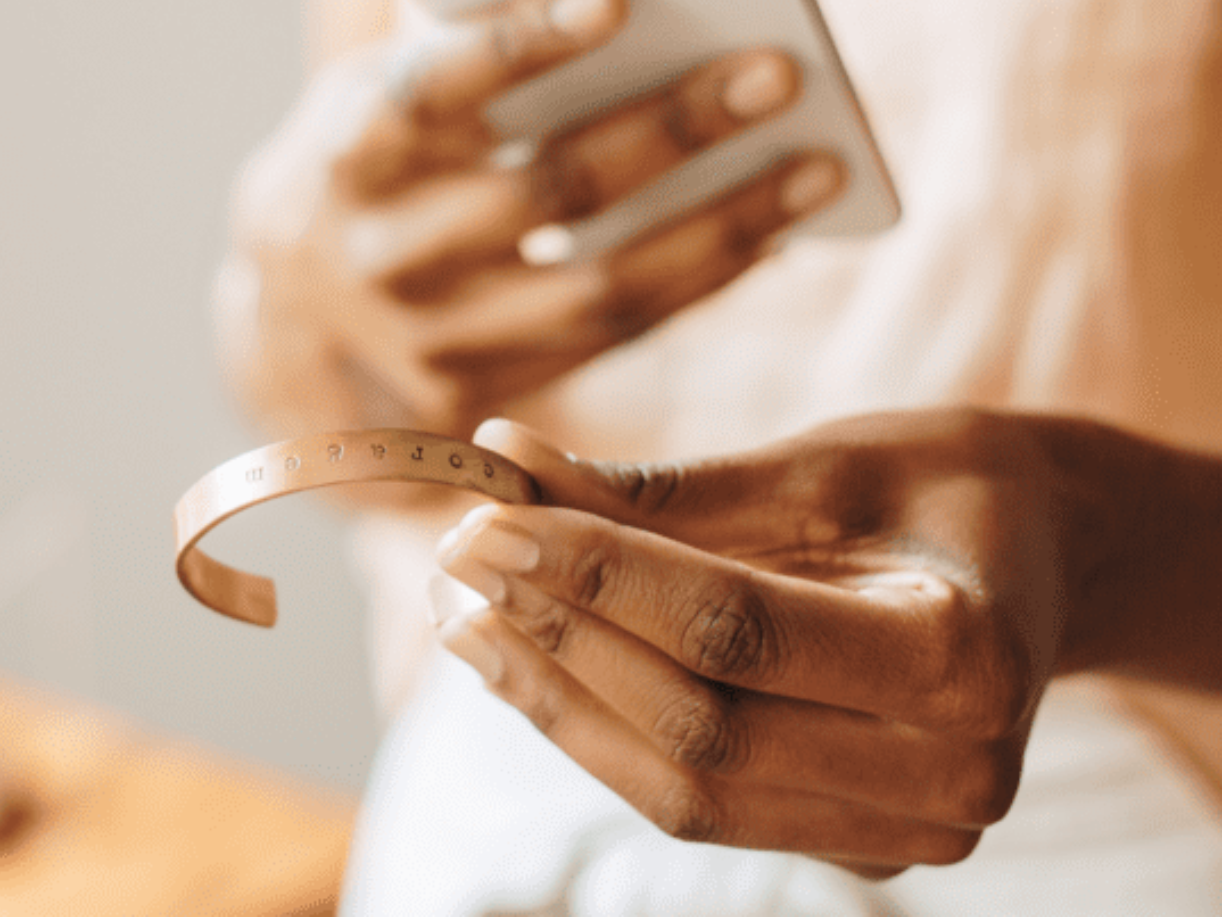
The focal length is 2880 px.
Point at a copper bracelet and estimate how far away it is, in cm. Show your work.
Pixel: (321, 472)
Edges: (178, 542), (508, 458)
Span in pixels = √((508 - 178)² + (542 - 458)²) = 341 px
Real span ≈ 5.8 cm
Distance from the camera = focal length · real span / span in pixels = 2880 · 5.8 / 341 = 49.0 cm
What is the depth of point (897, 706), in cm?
49.1
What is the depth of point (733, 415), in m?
0.76
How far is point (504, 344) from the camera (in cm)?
71.5
